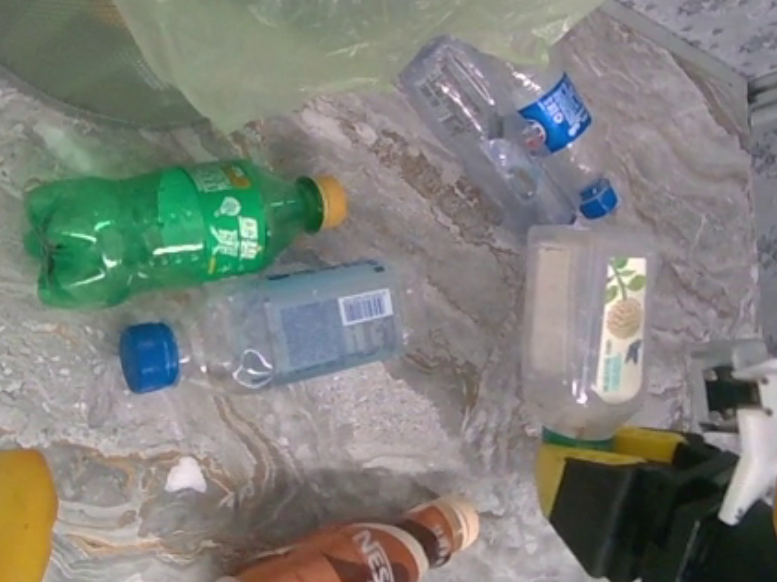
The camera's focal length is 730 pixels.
Q: Of two statements, 'the blue label located at [560, 113] is left of the centre' and 'the blue label located at [560, 113] is right of the centre', which is true, the second or the first?
A: the second
Q: Would a gripper nudging the blue label located at [560, 113] straight to the image's closest side edge push it right or left?
A: right
Q: With two side-by-side cameras at this spot, which would have the bigger pixel offset between views: the green plastic soda bottle located at [162, 236] or the blue label located at [560, 113]?
A: the green plastic soda bottle
Q: Suppose a toy car drives from the green plastic soda bottle located at [162, 236] straight to the photo's right side. Does it have to cross the middle of the photo?
A: yes
